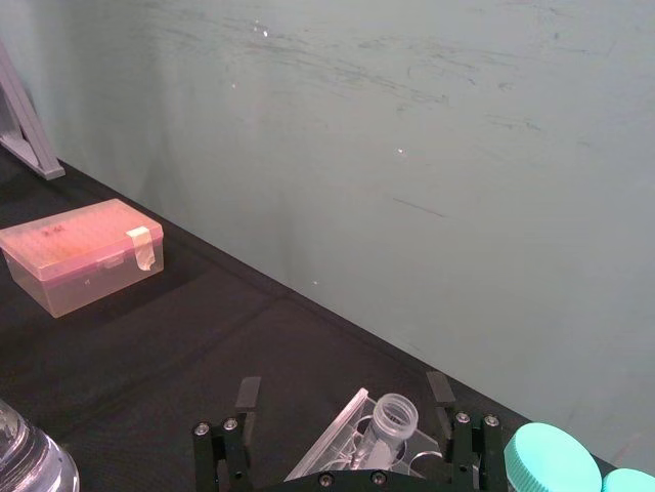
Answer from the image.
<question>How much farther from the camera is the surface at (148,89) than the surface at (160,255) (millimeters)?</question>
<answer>Roughly 540 mm.</answer>
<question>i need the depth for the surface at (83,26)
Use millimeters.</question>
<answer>Around 994 mm.</answer>
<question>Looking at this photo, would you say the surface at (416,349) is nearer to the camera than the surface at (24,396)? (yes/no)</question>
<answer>no</answer>
